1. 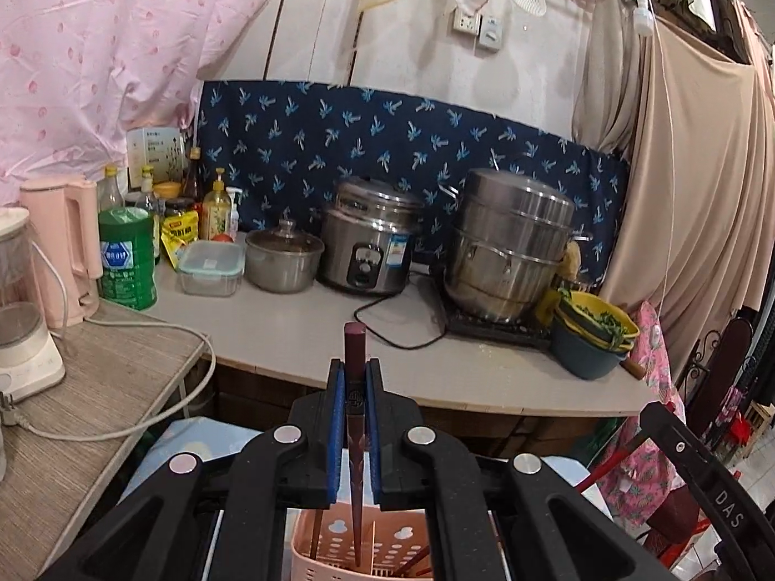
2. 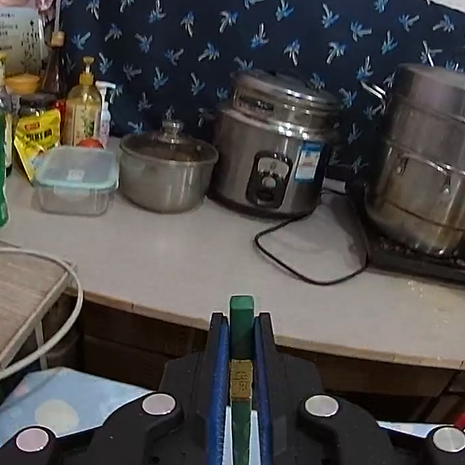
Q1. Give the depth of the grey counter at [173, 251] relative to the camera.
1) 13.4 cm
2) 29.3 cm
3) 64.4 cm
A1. 3

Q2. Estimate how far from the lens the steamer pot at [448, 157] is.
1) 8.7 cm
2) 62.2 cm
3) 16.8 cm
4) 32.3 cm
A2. 2

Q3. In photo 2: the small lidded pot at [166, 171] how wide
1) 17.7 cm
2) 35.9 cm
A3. 1

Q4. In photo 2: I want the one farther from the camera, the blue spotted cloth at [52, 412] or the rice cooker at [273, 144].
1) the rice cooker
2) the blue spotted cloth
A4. 1

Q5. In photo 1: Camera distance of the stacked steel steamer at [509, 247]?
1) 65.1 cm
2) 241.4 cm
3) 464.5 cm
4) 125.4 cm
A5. 1

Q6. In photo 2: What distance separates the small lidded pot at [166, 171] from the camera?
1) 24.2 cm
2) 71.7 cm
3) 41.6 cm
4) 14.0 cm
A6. 2

